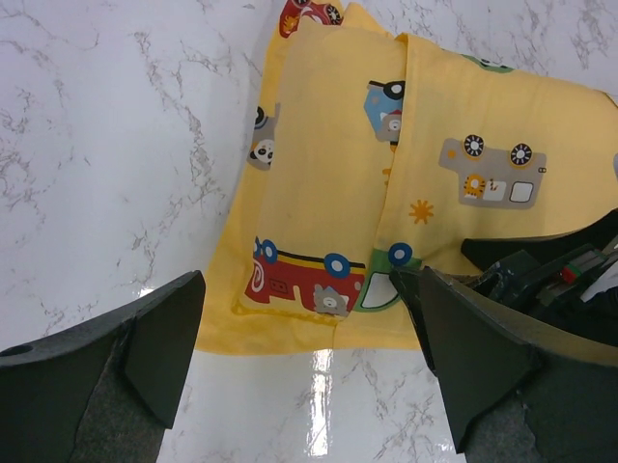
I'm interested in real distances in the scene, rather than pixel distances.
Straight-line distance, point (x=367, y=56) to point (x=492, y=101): 11.1cm.
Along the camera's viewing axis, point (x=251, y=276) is 30.1cm out.
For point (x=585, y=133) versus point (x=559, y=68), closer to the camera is point (x=585, y=133).
